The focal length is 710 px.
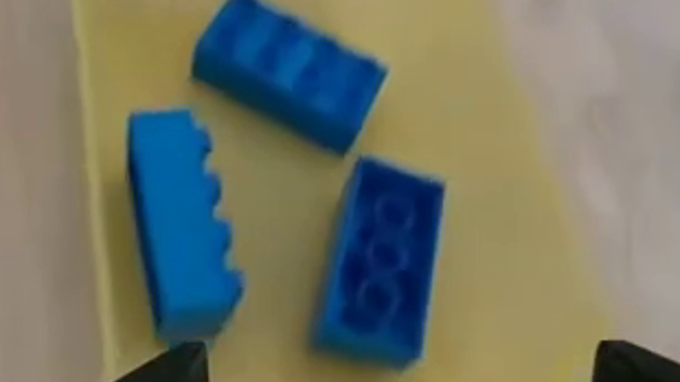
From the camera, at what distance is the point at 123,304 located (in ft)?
0.700

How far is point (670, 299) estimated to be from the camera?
280mm

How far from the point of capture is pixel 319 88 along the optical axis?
248mm

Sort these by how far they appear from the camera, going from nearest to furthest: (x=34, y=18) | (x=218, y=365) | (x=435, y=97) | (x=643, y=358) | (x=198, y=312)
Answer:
(x=643, y=358) → (x=198, y=312) → (x=218, y=365) → (x=34, y=18) → (x=435, y=97)

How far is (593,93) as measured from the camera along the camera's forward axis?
0.324m

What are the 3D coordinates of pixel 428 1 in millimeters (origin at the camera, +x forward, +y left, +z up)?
(319, -39, 83)

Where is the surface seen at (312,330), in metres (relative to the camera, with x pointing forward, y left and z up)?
(0.223, 0.009, -0.044)

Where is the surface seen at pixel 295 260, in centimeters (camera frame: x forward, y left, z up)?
(23.8, 1.5, -2.3)

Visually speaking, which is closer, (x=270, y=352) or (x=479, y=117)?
(x=270, y=352)

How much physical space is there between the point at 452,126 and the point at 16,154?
16.2 centimetres

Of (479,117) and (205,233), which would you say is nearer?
(205,233)

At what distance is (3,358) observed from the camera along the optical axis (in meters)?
0.196

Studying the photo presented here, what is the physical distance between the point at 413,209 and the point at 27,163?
0.125 metres

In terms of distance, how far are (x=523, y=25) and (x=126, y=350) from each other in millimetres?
228

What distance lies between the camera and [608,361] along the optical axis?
3.97 inches

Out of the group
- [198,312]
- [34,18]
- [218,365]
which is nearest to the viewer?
[198,312]

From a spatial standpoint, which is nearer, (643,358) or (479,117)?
(643,358)

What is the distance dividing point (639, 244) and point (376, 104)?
121mm

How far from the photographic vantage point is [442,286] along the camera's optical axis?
0.250 m

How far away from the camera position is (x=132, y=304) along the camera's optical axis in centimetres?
21.4

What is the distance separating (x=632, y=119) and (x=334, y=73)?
0.494ft

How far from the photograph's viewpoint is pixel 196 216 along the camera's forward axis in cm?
19.9

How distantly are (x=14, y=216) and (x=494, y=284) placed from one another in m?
0.164
